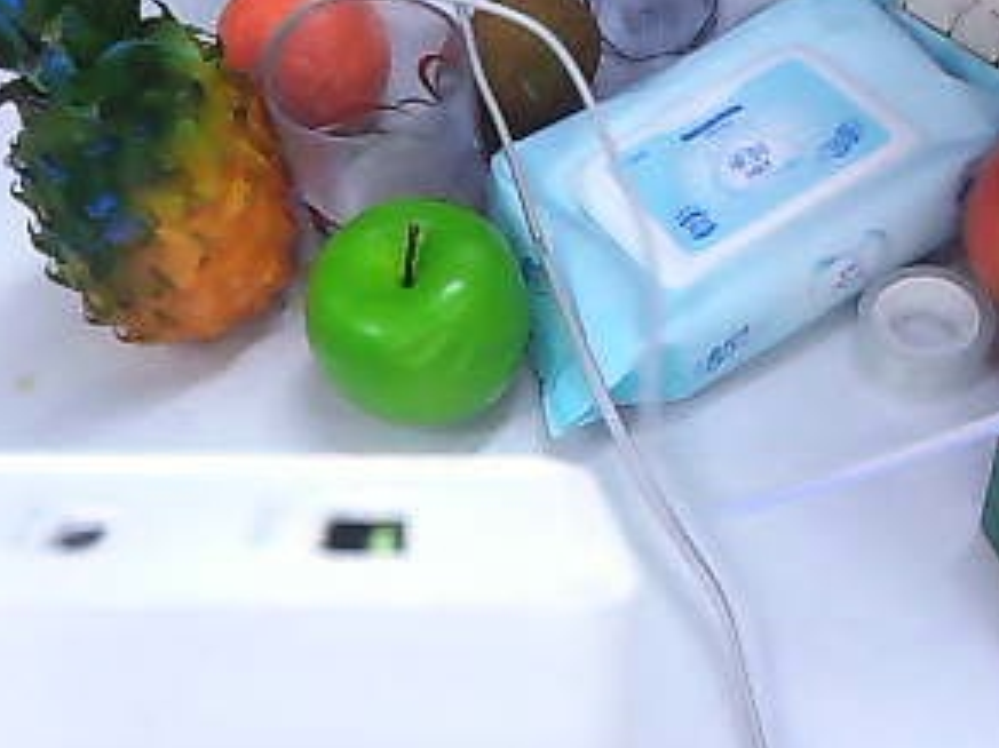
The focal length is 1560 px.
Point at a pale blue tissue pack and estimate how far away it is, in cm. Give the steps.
Position in the image: (794, 159)
Endpoints: (571, 287), (956, 76)
Span in pixels = √((956 − 571)² + (287 − 76)²) = 439 px
Real span ≈ 16.4 cm
Depth = focal length × real span / span in pixels = 1560 × 16.4 / 439 = 58.3 cm
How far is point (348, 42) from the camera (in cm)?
63.5
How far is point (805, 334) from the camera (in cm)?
57.4
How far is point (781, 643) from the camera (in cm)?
50.6
